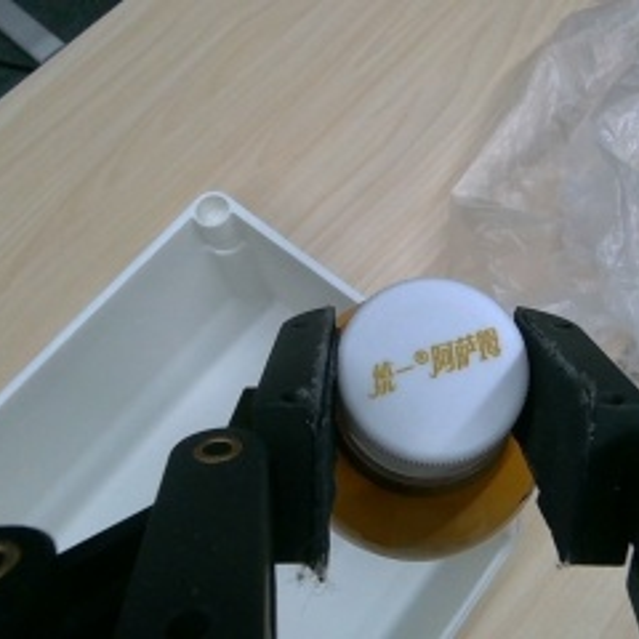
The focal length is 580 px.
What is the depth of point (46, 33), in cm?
126.8
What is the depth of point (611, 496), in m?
0.075
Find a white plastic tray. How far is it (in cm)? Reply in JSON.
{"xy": [51, 464], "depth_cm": 28.9}
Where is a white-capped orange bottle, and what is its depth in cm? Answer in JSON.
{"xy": [419, 398], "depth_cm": 8.7}
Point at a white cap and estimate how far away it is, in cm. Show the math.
Pixel: (432, 344)
Endpoints: (339, 382), (525, 382)
Apparent span = 525 - 339 = 186 px
Real span ≈ 2.9 cm
Distance from the camera = focal length * real span / apparent span = 580 * 2.9 / 186 = 9.0 cm
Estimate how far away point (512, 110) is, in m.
0.338
